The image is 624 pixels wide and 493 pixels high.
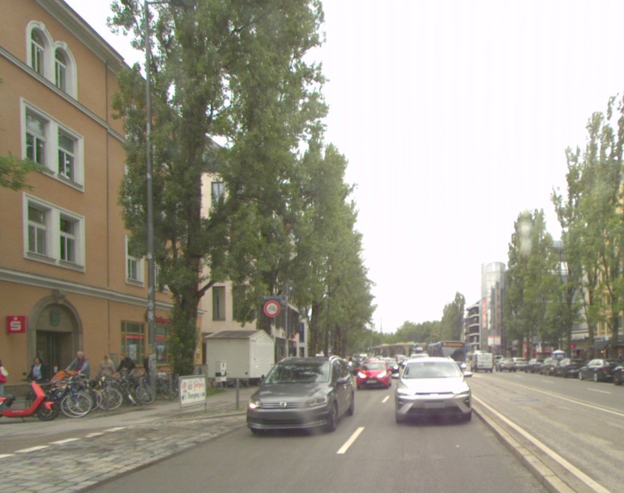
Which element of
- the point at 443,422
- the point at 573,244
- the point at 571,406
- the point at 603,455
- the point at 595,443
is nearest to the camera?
the point at 603,455

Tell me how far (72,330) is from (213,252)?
8155 mm

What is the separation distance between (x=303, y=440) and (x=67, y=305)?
17716 mm

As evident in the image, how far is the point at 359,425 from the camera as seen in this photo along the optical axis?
1108 centimetres

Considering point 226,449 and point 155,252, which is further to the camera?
point 155,252

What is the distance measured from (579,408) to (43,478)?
12.3 meters

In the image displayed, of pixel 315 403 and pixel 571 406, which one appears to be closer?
pixel 315 403

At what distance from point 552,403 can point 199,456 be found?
10.6 metres

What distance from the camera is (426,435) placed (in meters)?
9.43

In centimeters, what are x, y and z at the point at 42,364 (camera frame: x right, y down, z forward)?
(-1001, 473, 2064)

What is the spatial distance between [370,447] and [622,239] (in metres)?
29.7

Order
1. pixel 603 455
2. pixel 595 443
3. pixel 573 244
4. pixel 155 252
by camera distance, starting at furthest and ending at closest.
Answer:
pixel 573 244 → pixel 155 252 → pixel 595 443 → pixel 603 455

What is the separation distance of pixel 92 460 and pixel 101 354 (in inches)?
729

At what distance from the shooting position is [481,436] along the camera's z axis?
878cm

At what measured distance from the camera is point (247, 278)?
64.8 feet

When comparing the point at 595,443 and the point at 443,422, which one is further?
the point at 443,422

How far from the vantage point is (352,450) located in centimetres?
821

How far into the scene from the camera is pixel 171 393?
1813 cm

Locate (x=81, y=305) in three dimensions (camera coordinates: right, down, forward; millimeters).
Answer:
(-10205, 2982, 25004)

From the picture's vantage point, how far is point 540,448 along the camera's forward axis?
6.85 m

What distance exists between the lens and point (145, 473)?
298 inches

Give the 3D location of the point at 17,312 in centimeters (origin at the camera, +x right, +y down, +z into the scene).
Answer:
(-1104, 287, 2158)

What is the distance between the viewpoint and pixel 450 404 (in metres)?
10.1
